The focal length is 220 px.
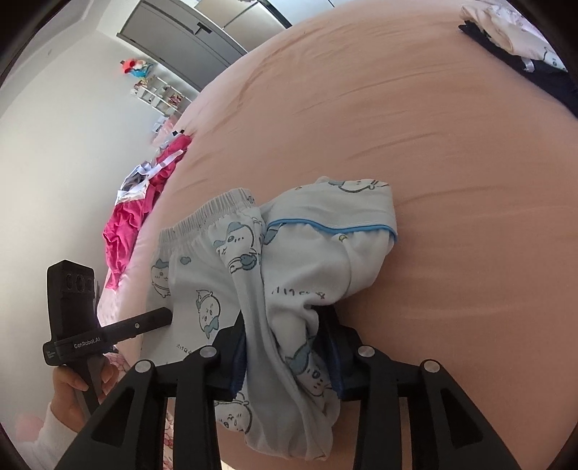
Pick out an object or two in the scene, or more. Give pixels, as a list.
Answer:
- grey wardrobe (202, 39)

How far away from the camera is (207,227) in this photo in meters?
0.161

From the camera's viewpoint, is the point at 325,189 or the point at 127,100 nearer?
the point at 325,189

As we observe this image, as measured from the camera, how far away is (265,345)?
0.292ft

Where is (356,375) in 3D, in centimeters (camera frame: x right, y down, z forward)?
(2.3, 4.3, 6.8)

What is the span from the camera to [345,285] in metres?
0.089

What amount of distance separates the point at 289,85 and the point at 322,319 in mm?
338

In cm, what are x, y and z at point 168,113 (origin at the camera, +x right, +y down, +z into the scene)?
(-138.5, -156.1, 193.2)

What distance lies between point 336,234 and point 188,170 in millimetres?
393

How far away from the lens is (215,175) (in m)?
0.282

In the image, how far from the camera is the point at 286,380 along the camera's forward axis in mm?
85

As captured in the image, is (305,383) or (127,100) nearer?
(305,383)

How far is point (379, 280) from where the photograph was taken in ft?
0.349

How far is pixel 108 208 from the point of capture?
1.542 meters

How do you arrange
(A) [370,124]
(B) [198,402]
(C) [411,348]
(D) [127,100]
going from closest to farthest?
1. (B) [198,402]
2. (C) [411,348]
3. (A) [370,124]
4. (D) [127,100]

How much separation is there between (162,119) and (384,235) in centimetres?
268.6

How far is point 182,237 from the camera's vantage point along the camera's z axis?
0.173 meters

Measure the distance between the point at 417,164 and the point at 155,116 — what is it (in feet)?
9.092
